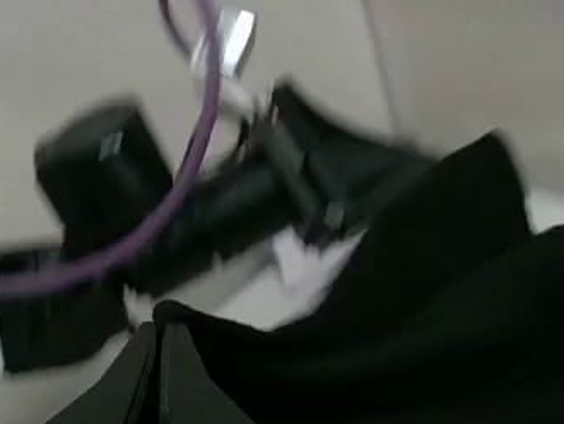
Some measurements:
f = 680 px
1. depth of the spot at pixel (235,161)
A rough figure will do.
41 centimetres
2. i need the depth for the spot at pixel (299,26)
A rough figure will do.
92 centimetres
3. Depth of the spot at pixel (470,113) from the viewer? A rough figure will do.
93 centimetres
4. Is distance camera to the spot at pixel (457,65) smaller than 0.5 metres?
No
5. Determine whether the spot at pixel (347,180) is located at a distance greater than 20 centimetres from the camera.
Yes
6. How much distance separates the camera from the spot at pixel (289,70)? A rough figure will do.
93 centimetres
